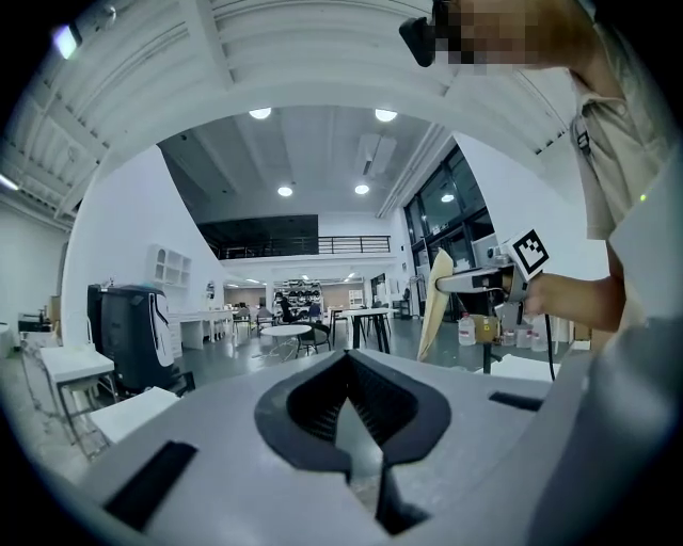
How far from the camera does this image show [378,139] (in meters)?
3.906

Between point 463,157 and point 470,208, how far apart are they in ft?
4.841

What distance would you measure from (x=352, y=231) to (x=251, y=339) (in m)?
5.851

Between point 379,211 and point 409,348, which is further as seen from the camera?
point 379,211

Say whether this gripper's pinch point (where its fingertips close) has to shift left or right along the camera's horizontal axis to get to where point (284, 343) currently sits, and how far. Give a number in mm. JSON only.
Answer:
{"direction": "left", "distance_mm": 1354}

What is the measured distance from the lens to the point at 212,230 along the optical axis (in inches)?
278.11

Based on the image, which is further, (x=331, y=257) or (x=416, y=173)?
(x=331, y=257)

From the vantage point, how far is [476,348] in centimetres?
196.8

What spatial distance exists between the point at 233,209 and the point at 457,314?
31.871 feet

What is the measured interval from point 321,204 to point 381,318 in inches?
253.46

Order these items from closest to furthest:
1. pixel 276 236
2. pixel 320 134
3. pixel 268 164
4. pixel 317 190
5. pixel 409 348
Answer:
pixel 409 348 < pixel 320 134 < pixel 268 164 < pixel 317 190 < pixel 276 236

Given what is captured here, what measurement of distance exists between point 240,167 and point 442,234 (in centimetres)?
774.6

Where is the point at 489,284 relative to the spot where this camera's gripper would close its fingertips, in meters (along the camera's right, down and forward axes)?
(0.224, -0.032, 0.094)

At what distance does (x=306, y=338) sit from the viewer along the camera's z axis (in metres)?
2.005

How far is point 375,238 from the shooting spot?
7.328 meters

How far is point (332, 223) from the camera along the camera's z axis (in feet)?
23.878

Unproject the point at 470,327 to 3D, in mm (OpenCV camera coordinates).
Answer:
(2125, 961, 2199)

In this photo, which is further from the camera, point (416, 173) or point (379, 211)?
point (379, 211)

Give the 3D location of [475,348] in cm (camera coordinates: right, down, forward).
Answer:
(209.0, 122.7, 197.1)

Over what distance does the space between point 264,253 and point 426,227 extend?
22.392 feet

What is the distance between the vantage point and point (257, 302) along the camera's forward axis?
8.762 meters

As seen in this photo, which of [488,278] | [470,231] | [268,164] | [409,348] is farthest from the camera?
[268,164]

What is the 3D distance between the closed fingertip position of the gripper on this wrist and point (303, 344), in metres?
2.241

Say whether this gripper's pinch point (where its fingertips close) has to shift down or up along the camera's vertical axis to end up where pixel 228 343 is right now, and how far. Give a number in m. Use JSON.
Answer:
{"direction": "down", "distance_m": 1.695}

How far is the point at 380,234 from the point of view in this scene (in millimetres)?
7427

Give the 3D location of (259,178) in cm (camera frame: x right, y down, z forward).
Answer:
(-359.0, -399.6, 597.7)

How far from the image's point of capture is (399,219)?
6357mm
